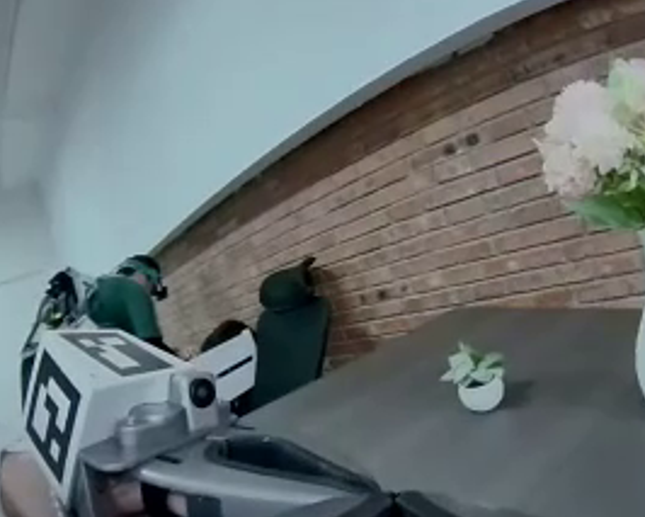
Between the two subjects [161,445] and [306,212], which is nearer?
[161,445]

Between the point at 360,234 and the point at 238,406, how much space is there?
865 mm

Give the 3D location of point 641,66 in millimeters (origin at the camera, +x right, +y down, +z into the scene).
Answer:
(227, -156, 200)

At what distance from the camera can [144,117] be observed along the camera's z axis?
1.75m

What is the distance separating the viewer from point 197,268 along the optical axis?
6.535 feet

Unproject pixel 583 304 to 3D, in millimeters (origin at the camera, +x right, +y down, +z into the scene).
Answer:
(658, 103, 777)

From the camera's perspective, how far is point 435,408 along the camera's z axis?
0.50 m

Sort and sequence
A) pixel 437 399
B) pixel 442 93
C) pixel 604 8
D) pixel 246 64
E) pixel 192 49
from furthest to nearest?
pixel 192 49 > pixel 246 64 > pixel 442 93 > pixel 604 8 > pixel 437 399

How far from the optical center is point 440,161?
0.97 meters

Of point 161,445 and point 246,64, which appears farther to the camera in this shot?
point 246,64

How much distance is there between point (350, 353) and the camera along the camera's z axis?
4.506ft

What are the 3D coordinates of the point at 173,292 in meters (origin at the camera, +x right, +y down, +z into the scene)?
(-0.930, 0.194, 2.274)

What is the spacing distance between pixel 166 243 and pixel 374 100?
54.77 inches

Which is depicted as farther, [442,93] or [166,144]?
[166,144]

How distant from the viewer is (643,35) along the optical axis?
56.9cm

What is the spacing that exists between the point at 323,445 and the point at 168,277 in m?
2.00

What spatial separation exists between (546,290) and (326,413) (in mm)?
650

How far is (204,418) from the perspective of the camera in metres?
0.18

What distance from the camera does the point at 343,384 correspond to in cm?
76.1

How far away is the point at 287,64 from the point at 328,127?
235mm

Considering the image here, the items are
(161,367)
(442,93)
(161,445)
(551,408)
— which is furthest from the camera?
(442,93)

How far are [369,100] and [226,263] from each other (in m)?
1.04

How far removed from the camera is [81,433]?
14.3 centimetres
